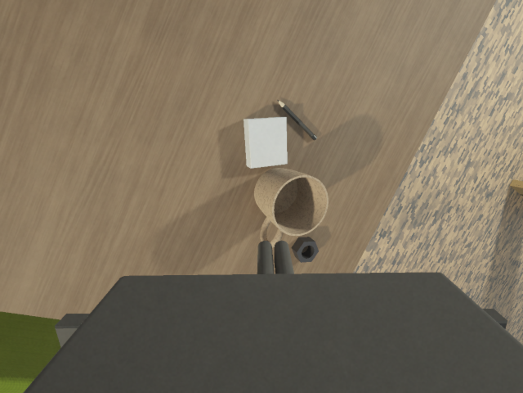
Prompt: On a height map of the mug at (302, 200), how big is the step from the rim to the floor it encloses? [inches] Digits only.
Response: 3.1

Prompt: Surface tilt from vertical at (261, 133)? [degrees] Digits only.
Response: 90

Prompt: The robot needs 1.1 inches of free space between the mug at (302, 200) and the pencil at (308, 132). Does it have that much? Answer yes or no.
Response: yes

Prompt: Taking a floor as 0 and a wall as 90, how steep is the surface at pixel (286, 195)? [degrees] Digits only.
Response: 0

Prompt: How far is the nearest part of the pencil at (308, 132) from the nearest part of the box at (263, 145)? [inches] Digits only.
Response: 0.4

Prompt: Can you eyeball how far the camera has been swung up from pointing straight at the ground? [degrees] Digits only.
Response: 26

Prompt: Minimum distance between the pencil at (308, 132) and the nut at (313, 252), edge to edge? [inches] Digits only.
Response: 6.6

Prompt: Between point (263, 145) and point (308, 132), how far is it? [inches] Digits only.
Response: 3.3

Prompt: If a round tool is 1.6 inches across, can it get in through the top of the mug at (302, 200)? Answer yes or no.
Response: yes

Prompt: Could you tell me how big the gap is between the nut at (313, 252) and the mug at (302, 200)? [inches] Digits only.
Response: 2.2

